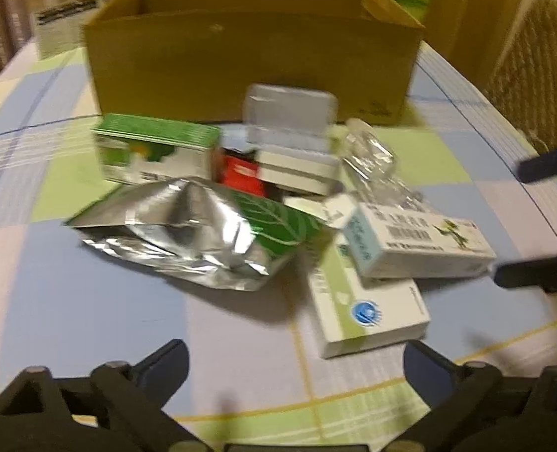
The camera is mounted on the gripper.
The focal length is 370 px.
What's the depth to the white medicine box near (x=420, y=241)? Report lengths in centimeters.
23.5 cm
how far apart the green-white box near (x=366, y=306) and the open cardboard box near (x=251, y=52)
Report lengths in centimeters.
24.8 cm
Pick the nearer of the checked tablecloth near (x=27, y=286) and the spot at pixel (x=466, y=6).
the checked tablecloth near (x=27, y=286)
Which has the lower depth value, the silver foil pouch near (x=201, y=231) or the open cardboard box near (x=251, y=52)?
the silver foil pouch
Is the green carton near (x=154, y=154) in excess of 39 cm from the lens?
no
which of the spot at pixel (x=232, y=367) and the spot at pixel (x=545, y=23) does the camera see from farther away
the spot at pixel (x=545, y=23)
